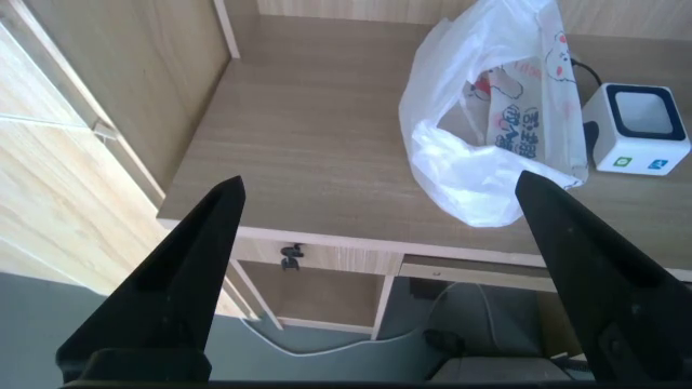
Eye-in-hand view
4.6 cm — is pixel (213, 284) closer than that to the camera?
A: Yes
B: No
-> B
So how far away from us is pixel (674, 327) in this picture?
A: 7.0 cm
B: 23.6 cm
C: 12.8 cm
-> A
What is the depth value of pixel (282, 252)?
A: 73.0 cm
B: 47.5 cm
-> B
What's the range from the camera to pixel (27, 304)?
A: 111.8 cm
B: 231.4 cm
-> A
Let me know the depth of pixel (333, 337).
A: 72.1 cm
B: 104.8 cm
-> B
